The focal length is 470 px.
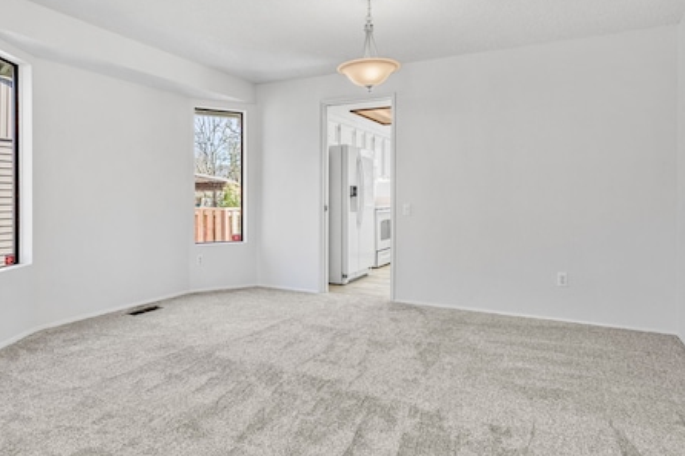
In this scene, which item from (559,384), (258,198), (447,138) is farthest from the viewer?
(258,198)

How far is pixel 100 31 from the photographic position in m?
3.75

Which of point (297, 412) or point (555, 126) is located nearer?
point (297, 412)

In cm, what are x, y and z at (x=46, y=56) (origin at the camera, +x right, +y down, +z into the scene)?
(-239, -139, 358)

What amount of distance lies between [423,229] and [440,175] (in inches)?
22.6

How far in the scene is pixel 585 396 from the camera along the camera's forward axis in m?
2.72

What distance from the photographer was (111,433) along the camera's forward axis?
2.15 m

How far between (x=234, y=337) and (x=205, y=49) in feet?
8.85

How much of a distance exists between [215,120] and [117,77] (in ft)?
4.52

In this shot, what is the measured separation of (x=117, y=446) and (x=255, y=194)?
3941mm

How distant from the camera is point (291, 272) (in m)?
5.62

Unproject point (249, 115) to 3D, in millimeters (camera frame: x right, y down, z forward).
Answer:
(-1156, -1390, 5642)

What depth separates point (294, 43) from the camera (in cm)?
420

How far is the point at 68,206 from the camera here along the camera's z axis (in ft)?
13.0

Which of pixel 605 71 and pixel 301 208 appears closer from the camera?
pixel 605 71

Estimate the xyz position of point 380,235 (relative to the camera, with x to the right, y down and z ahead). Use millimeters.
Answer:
(585, 109, 7553)

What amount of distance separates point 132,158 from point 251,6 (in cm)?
208

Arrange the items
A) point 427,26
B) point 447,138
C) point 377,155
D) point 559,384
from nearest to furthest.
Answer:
point 559,384 → point 427,26 → point 447,138 → point 377,155

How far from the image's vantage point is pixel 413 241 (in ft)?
16.1

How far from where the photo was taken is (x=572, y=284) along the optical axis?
170 inches

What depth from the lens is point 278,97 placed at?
5564 millimetres

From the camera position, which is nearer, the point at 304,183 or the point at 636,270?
the point at 636,270

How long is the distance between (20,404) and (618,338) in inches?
162
